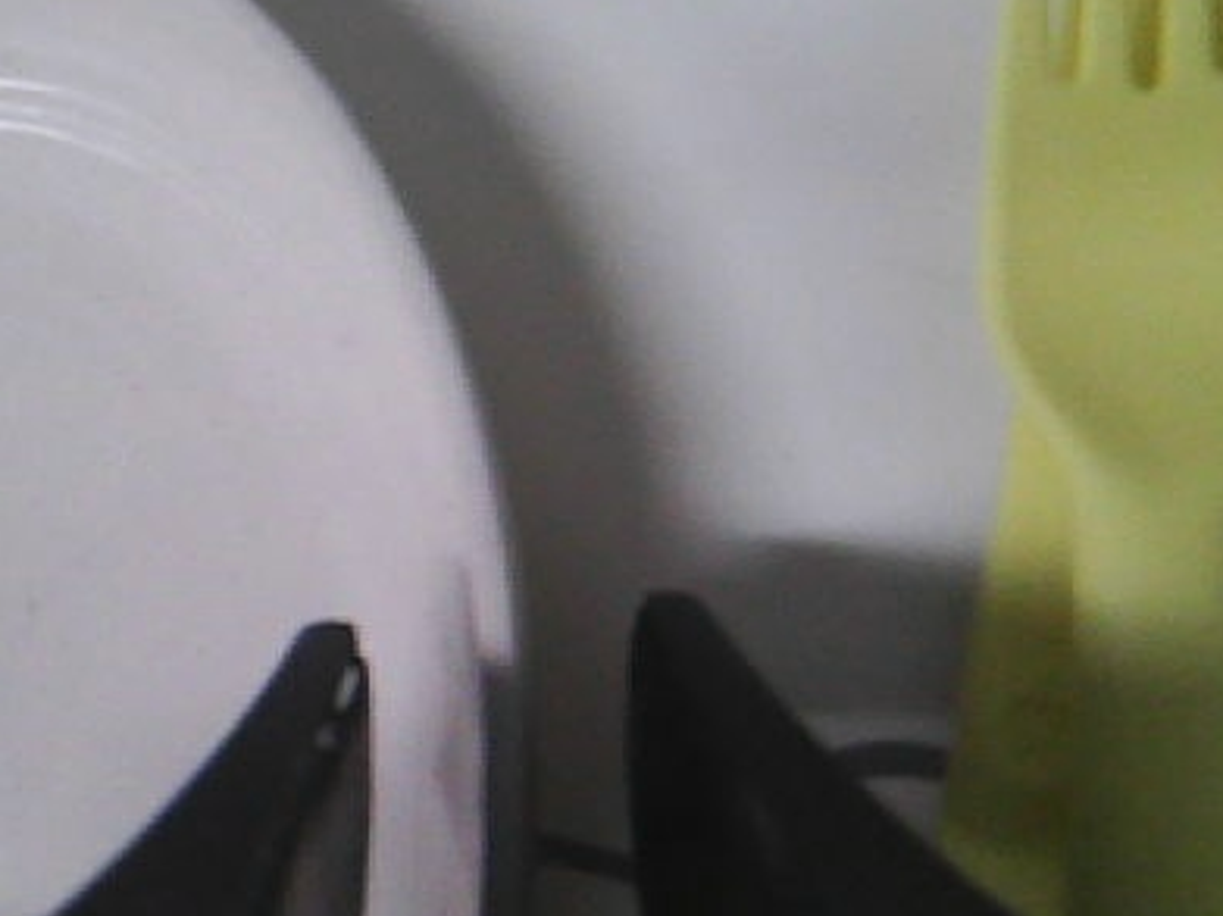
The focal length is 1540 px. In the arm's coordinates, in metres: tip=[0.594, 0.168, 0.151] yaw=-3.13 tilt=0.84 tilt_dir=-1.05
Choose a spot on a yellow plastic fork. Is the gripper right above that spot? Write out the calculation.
Yellow plastic fork: pixel (1162, 264)
Where the gripper would land: (558, 732)
Gap right in the image ≈ 0.048 m
Gap up in the image ≈ 0.031 m
Image right, in the arm's axes = (cos(yaw), sin(yaw)) = (cos(-3.13), sin(-3.13)) = (-1.000, -0.012)
Image up, in the arm's axes = (-sin(yaw), cos(yaw)) = (0.012, -1.000)
Move = gap right × image right + gap up × image up = 0.048 × (-1.000, -0.012) + 0.031 × (0.012, -1.000) = (-0.048, -0.032) m
Goal = tip + move = (0.594, 0.168) + (-0.048, -0.032) = (0.546, 0.136) m
Distance to move = √((-0.048)² + (-0.032)²) = 0.058 m
Lined up (within 0.02 m)? 0.058 ≥ 0.02, so no
